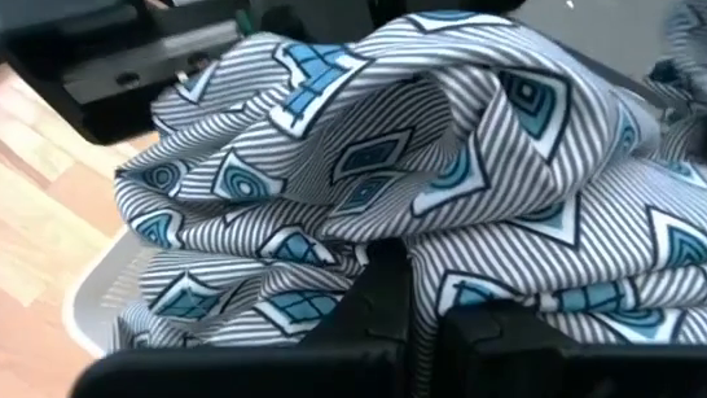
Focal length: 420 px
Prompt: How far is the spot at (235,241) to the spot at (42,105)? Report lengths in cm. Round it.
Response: 57

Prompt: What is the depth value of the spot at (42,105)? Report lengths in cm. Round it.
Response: 52

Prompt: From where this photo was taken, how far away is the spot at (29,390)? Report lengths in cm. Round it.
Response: 41

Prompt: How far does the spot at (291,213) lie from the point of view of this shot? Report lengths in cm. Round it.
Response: 10

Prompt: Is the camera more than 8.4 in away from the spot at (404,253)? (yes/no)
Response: No.

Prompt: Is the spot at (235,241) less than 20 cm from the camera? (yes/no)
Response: Yes.

